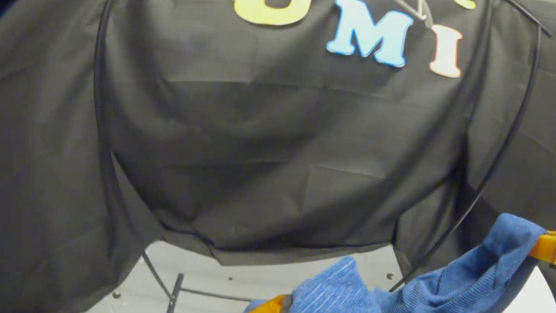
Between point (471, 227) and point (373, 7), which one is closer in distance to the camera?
point (373, 7)

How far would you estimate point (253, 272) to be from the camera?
1.03 metres

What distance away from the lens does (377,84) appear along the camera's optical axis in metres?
0.81

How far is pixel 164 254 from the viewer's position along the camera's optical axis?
41.64 inches

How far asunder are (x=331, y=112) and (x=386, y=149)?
0.972 feet

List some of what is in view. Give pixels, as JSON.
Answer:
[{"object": "blue garment", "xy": [441, 290]}]

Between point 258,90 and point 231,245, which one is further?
point 231,245

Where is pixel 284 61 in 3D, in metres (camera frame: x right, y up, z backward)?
(0.015, 0.377, -0.773)

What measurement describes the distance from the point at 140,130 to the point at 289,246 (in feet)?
3.06

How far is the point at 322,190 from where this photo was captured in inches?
38.56

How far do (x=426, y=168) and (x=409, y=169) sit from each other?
9.7 cm

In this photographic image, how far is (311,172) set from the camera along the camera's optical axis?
95.0 cm

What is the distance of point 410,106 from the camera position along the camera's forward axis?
2.713ft

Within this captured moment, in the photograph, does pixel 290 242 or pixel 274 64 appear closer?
pixel 274 64

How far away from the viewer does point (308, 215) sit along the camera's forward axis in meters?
1.03

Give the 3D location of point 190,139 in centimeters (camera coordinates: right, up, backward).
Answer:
(-33.1, 7.7, -86.0)

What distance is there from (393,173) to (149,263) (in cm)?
102.9

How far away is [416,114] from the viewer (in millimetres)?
838
